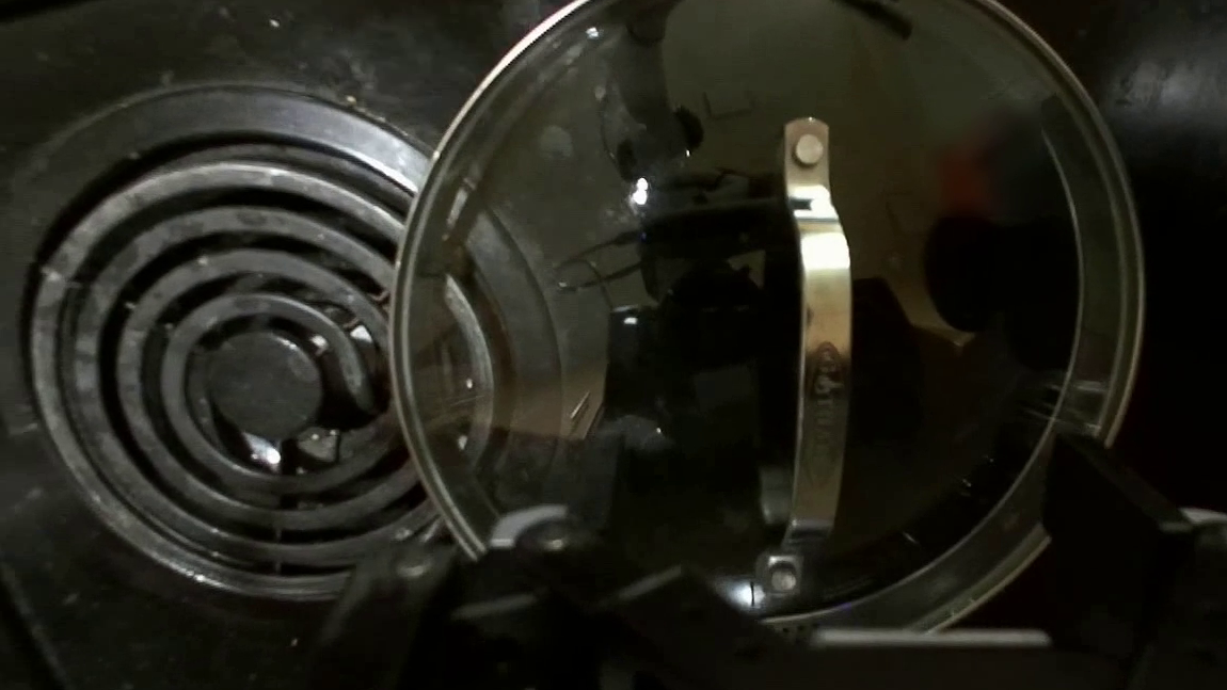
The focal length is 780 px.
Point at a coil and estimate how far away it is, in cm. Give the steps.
Pixel: (264, 384)
Edge pixels: (208, 146), (246, 593)
Apparent span = √((246 - 208)² + (593 - 146)²) = 449 px
True span ≈ 15.0 cm
Depth = focal length · true span / apparent span = 780 · 15.0 / 449 = 26.1 cm
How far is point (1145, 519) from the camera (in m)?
0.13
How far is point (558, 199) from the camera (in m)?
0.23
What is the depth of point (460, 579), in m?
0.11
